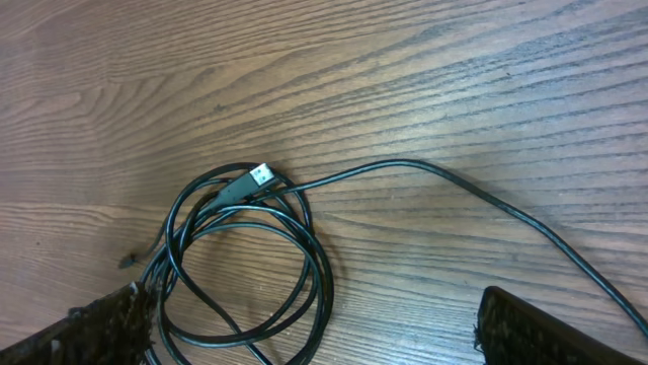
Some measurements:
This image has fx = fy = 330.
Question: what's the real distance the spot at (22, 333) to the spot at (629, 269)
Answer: The spot at (22, 333) and the spot at (629, 269) are 63.8 cm apart.

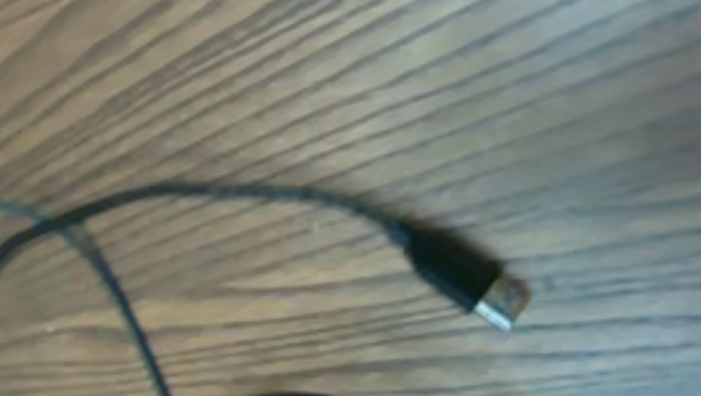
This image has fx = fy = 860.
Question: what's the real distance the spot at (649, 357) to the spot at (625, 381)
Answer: The spot at (649, 357) and the spot at (625, 381) are 1.1 cm apart.

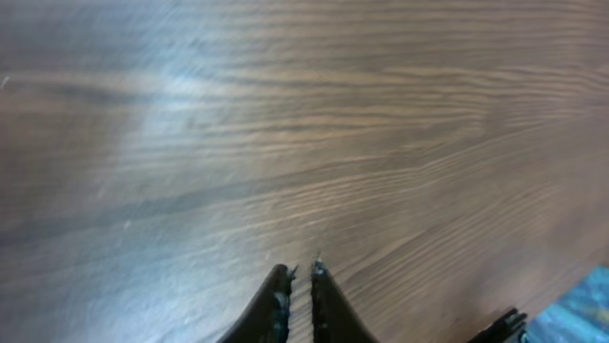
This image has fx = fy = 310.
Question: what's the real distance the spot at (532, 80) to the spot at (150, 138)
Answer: The spot at (532, 80) and the spot at (150, 138) are 43.7 cm apart.

